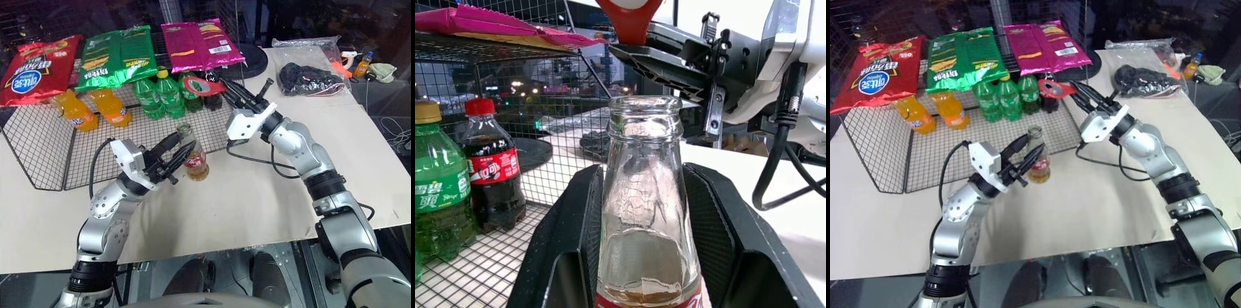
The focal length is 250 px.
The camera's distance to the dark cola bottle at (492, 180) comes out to 281 millimeters.
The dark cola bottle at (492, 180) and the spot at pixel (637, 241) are 238 millimeters apart.
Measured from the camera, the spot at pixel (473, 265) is 254 millimeters away.
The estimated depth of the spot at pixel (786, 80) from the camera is 140 millimeters.
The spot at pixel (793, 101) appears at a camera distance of 137 millimeters.
